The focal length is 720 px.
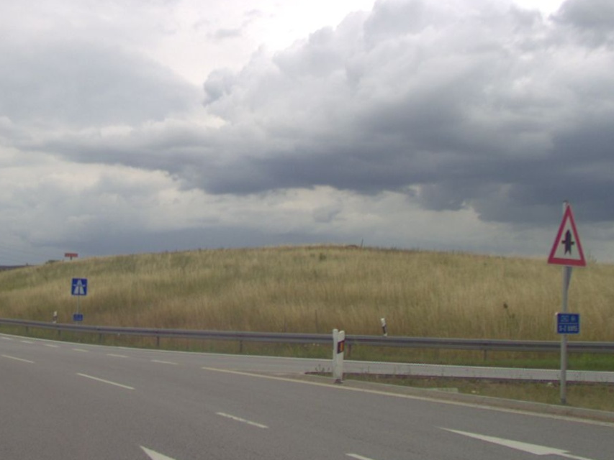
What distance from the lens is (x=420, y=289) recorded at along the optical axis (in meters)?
38.2

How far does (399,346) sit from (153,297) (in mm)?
23413

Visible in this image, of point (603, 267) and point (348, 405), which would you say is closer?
point (348, 405)

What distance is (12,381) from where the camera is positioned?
1295cm

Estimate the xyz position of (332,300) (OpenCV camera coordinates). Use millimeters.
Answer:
(1163, 3431, 36805)

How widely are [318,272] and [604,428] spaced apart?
119 ft

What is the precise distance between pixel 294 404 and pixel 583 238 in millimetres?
5823

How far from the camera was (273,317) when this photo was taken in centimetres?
3219

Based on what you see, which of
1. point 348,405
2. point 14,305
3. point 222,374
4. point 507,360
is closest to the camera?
point 348,405

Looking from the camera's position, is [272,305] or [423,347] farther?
[272,305]

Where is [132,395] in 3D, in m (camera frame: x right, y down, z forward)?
(-2.85, 2.66, 11.49)

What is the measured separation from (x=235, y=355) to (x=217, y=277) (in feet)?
81.3

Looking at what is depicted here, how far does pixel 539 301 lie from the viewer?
32.9 m

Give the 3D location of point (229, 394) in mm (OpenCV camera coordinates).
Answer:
(-1324, 2779, 12370)

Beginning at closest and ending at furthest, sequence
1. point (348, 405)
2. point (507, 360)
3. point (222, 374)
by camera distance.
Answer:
point (348, 405)
point (222, 374)
point (507, 360)

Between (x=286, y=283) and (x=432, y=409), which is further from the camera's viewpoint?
(x=286, y=283)

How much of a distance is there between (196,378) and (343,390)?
3375mm

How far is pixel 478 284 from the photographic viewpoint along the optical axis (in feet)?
127

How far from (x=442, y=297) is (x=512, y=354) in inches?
324

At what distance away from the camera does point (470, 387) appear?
49.5ft

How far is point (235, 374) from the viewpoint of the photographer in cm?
1667

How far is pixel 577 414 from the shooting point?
11.1 metres

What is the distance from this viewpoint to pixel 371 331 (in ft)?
94.6
